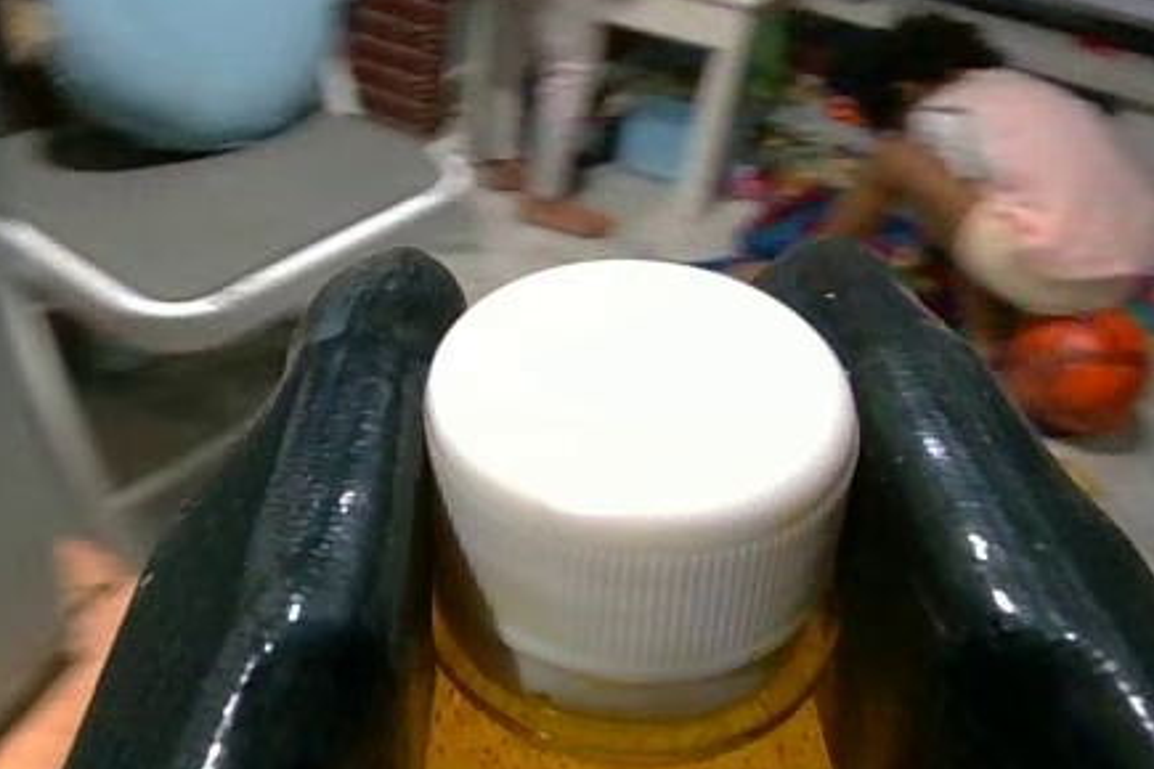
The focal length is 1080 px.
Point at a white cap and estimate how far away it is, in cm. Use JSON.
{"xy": [640, 428], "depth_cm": 6.5}
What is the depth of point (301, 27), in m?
1.02
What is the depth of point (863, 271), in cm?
8.4
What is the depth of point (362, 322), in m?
0.08
